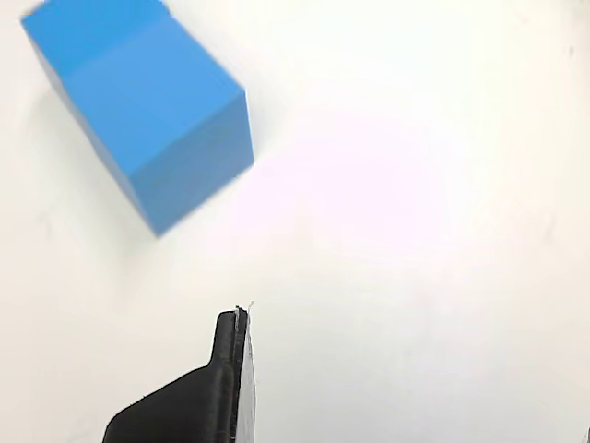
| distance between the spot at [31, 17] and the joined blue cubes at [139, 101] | 7.8cm |
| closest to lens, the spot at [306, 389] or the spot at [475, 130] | The spot at [306, 389] |
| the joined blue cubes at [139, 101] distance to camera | 21.5cm |
